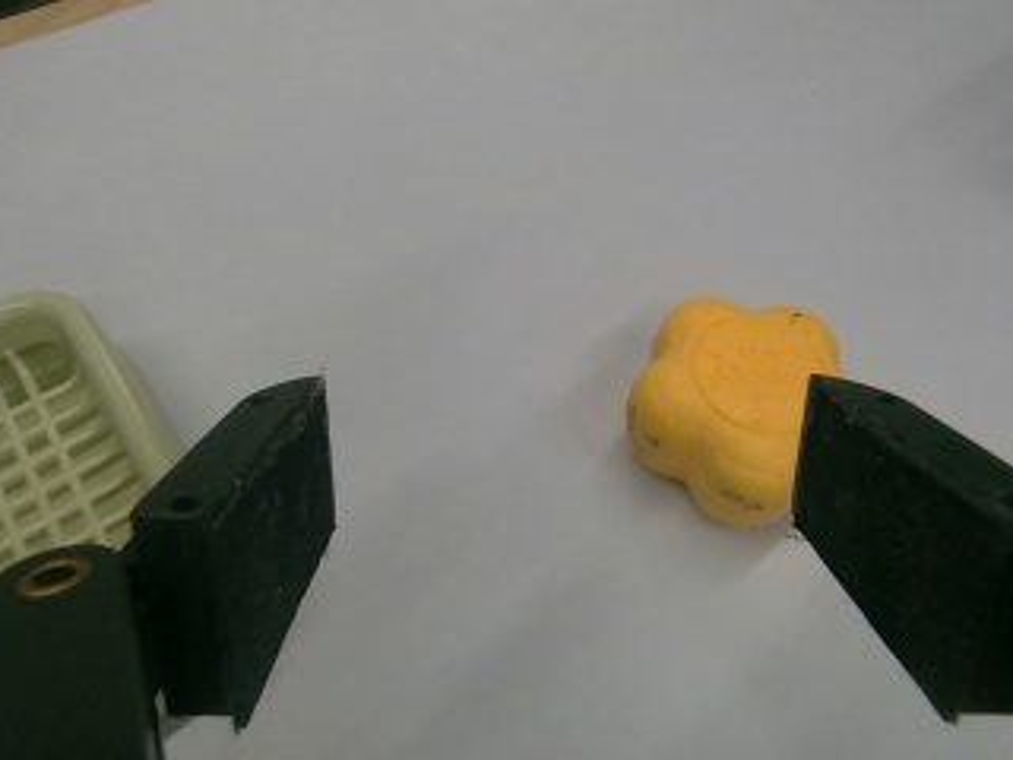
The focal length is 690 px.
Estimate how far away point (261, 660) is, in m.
0.075
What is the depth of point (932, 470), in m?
0.074
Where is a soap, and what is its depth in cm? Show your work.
Location: (732, 400)
Opposite edges: (693, 496), (763, 309)
Apparent size = √((763 - 693)² + (496 - 309)²) = 200 px
True size ≈ 5.6 cm
Distance from the camera = focal length × true size / apparent size = 690 × 5.6 / 200 = 19.3 cm
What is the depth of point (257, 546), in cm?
7.4
